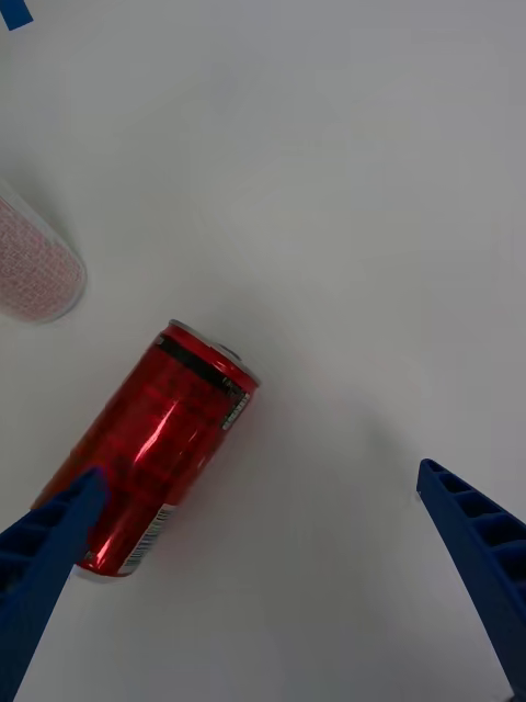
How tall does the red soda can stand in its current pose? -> Around 52 mm.
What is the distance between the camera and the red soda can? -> Around 173 mm.
